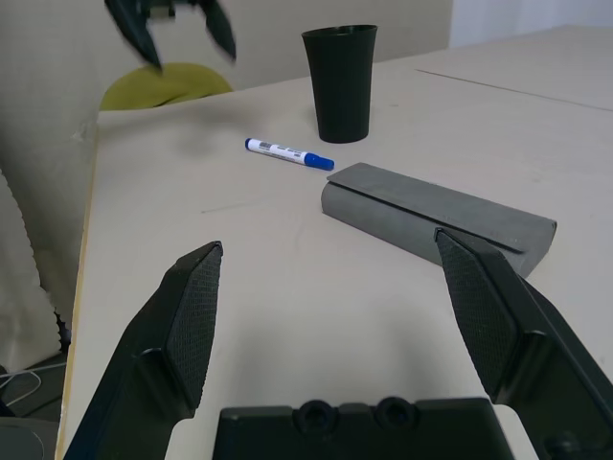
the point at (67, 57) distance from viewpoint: 869 mm.
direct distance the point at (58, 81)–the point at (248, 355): 985 mm.
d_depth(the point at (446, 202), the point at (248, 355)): 40 mm.
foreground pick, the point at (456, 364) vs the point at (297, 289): The point at (456, 364).
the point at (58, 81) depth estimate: 889 mm.
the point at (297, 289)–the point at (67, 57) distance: 949 mm.
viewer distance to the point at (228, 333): 202 mm.
